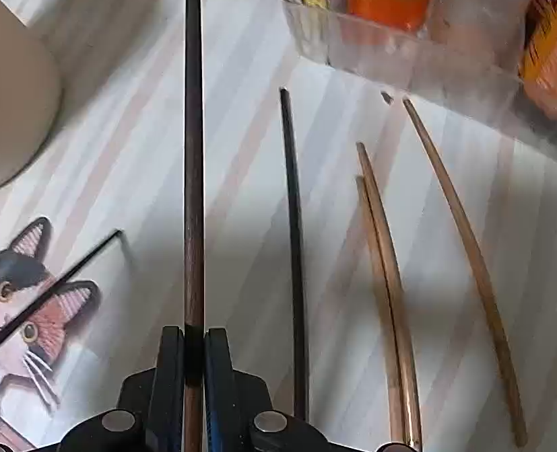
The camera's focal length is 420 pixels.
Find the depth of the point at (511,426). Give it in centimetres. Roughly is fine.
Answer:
20 centimetres
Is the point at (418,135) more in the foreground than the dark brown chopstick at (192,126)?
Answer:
no
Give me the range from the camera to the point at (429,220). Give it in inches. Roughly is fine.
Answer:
10 inches
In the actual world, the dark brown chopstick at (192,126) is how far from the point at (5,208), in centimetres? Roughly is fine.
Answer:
24 centimetres
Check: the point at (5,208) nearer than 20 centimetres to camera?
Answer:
no
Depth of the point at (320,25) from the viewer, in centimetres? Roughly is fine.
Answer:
24 centimetres
